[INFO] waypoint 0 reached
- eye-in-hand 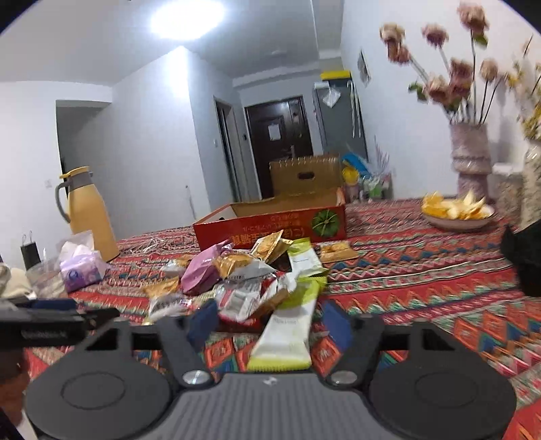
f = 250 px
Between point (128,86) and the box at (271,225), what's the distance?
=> Approx. 3.64 m
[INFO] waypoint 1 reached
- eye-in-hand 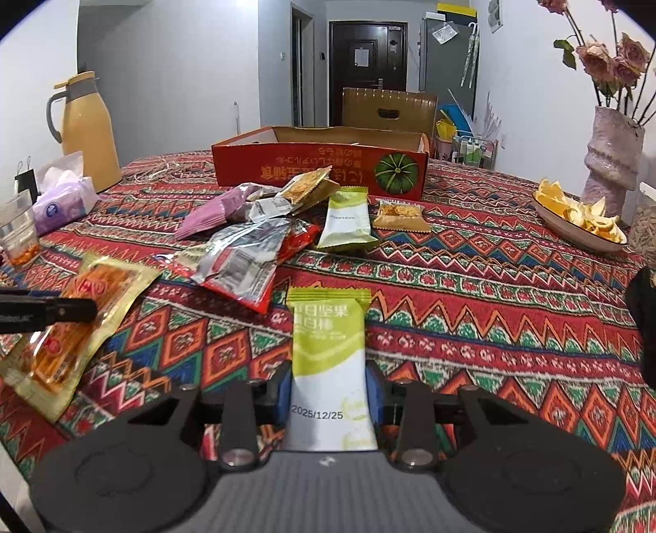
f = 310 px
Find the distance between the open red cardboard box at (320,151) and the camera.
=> Approx. 0.38 m
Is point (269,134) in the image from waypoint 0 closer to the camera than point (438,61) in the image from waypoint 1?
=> No
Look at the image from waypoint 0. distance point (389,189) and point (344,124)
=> Approx. 1.32 m
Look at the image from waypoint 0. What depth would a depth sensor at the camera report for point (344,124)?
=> Approx. 2.80 m
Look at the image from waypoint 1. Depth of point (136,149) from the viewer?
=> Approx. 2.91 m
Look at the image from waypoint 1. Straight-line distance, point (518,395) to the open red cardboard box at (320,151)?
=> Approx. 0.37 m
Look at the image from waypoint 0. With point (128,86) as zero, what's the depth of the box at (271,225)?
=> Approx. -2.10 m
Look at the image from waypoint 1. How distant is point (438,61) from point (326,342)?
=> Approx. 3.16 m
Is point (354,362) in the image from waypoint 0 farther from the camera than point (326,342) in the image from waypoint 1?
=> No
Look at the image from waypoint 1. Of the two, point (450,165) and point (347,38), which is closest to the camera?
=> Point (450,165)
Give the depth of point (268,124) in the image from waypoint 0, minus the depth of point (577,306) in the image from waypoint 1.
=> 4.34 m
